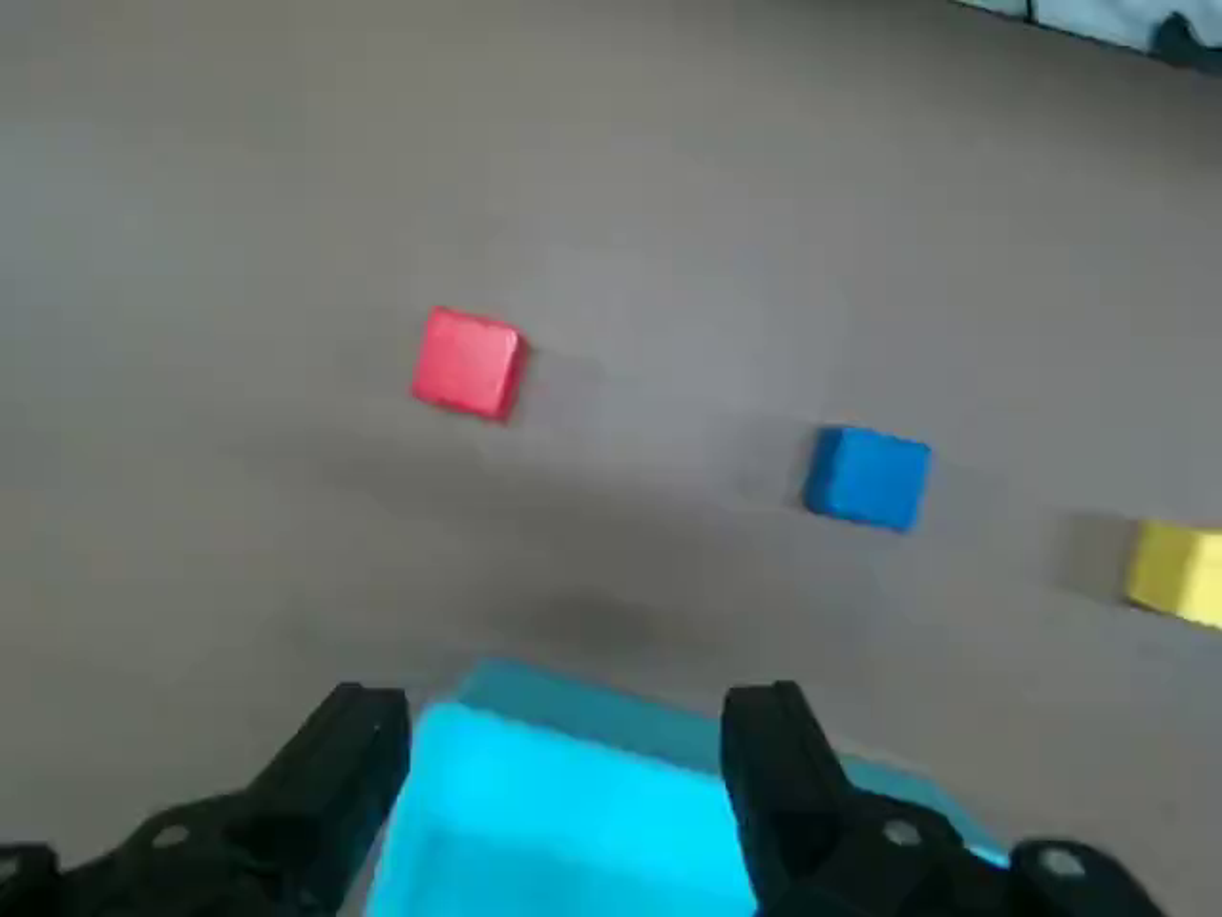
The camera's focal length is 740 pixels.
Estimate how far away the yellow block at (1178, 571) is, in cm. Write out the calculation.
Physical size ≈ 5.0 cm
Edges: (1172, 614), (1186, 527)
Apparent size = √((1186 - 1172)² + (614 - 527)²) = 88 px
Distance from the camera = focal length × physical size / apparent size = 740 × 5.0 / 88 = 42.0 cm
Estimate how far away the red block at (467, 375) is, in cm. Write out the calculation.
Physical size ≈ 5.0 cm
Edges: (459, 409), (482, 318)
Apparent size = √((482 - 459)² + (409 - 318)²) = 94 px
Distance from the camera = focal length × physical size / apparent size = 740 × 5.0 / 94 = 39.4 cm
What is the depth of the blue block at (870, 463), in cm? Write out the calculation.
Physical size ≈ 4.8 cm
Edges: (856, 520), (878, 433)
Apparent size = √((878 - 856)² + (520 - 433)²) = 90 px
Distance from the camera = focal length × physical size / apparent size = 740 × 4.8 / 90 = 39.5 cm
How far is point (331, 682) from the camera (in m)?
0.457
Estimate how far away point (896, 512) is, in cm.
39.6
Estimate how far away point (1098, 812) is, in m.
0.462
